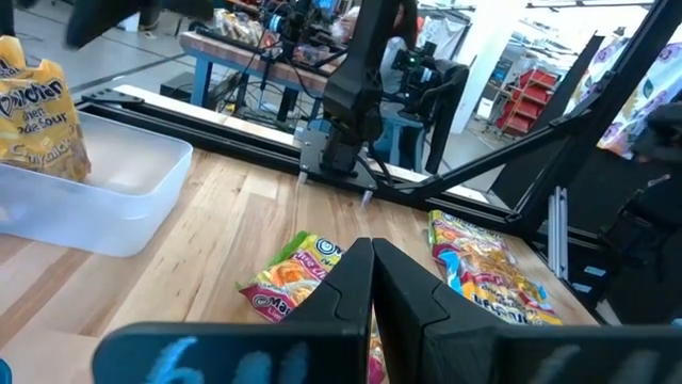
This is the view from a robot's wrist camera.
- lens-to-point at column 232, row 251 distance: 34.2cm
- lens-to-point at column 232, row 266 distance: 32.3cm
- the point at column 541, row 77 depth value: 494.2cm
